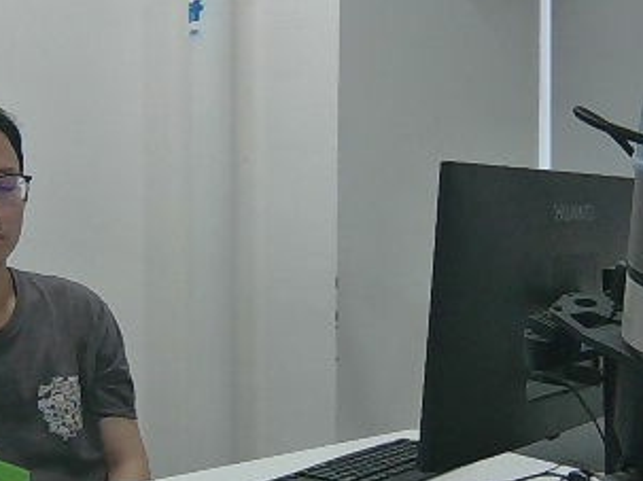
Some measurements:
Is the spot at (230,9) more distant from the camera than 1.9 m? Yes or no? yes
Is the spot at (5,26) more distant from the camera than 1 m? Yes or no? yes
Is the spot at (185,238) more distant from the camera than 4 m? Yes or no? no
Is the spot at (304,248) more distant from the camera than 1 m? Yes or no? yes
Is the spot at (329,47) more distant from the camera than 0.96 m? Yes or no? yes
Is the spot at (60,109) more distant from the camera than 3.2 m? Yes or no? no
